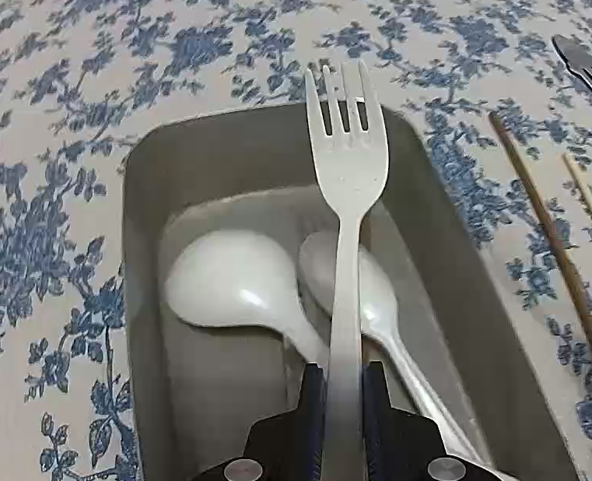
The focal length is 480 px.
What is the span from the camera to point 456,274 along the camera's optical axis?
0.587 ft

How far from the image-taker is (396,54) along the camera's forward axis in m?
0.33

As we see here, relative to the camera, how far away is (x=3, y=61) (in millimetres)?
335

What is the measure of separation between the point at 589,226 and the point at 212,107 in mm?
238

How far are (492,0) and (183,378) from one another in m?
0.45

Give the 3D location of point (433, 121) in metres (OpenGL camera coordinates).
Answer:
(0.085, 0.075, -0.284)

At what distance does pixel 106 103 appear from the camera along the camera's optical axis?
29.2 centimetres

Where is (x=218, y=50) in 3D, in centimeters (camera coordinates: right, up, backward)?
(-5.8, 13.8, -32.9)

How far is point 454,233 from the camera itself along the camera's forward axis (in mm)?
175

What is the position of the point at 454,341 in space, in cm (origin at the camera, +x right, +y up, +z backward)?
(6.6, -4.2, -19.0)

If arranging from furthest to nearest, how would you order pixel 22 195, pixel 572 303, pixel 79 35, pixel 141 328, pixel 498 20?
pixel 498 20, pixel 79 35, pixel 22 195, pixel 572 303, pixel 141 328

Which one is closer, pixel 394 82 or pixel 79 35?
pixel 394 82

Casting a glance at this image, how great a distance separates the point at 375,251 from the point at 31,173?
0.670 ft

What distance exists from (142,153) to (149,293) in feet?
0.19

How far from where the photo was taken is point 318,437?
9.2 centimetres

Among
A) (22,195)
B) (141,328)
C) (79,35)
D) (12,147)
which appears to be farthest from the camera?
(79,35)

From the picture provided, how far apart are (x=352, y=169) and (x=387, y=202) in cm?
9.0

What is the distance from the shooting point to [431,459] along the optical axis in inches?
3.24

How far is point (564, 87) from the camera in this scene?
1.069 feet

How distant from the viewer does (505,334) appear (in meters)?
0.15

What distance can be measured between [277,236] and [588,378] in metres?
0.16

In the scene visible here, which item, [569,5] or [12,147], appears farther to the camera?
[569,5]

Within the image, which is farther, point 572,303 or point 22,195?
point 22,195
